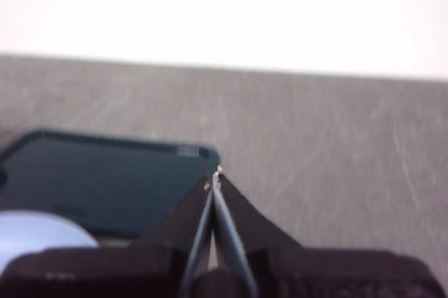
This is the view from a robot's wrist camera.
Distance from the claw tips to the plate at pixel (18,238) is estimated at 22.6 cm.
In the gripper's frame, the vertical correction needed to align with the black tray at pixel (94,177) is 12.9 cm down.
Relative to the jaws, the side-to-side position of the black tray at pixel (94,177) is 13.3 cm to the left.
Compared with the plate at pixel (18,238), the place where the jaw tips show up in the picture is higher.
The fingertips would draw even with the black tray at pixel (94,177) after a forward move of 22.6 cm.
